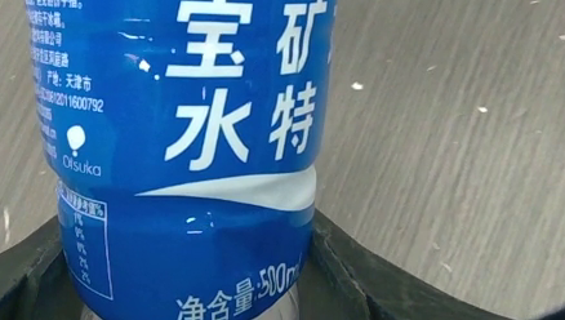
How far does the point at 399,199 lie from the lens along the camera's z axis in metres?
0.28

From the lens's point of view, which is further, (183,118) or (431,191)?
(431,191)

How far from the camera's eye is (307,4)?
0.09 metres

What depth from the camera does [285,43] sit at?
3.55 inches

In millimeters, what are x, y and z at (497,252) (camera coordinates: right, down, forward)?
(93, 40, 262)

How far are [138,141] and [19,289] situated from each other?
0.096 ft

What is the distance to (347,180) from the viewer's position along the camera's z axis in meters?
0.29

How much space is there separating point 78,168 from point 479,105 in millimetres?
234

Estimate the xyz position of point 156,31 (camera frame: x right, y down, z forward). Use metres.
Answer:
(-0.019, -0.019, 0.081)

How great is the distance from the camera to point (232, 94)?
0.286 ft

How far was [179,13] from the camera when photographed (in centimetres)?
8.1

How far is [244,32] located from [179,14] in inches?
0.41

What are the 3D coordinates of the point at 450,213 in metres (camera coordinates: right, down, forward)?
(0.076, 0.025, 0.272)

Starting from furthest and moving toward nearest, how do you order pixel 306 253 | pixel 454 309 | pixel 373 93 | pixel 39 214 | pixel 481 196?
pixel 39 214
pixel 373 93
pixel 481 196
pixel 306 253
pixel 454 309

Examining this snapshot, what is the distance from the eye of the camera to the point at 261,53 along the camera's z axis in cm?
8.8

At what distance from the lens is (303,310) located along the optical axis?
0.12 m

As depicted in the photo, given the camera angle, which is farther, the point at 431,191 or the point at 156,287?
the point at 431,191

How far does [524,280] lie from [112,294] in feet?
0.69

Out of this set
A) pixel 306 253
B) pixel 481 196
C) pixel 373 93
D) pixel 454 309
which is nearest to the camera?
pixel 454 309

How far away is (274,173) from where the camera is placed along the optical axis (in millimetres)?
96

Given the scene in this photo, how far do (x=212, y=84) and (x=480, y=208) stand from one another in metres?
0.21

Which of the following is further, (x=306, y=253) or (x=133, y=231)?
(x=306, y=253)

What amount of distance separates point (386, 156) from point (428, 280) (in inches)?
2.46
